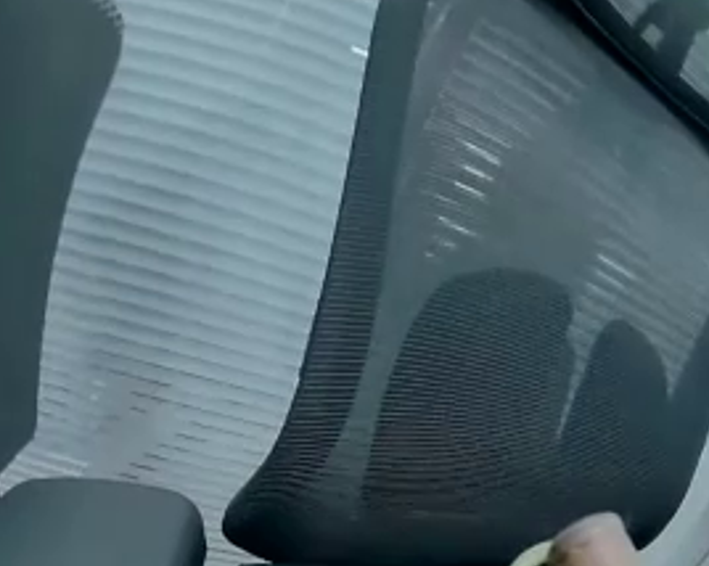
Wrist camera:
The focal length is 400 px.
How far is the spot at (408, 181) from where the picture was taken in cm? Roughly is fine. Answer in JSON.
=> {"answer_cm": 30}
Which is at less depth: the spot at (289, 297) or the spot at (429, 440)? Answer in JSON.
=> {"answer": "spot at (429, 440)"}
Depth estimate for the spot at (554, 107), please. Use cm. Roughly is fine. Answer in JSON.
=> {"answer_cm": 32}
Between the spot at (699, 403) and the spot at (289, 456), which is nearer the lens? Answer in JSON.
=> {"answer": "spot at (289, 456)"}
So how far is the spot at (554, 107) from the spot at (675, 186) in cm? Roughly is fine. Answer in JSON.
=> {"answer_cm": 16}
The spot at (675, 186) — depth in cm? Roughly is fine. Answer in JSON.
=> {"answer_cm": 33}
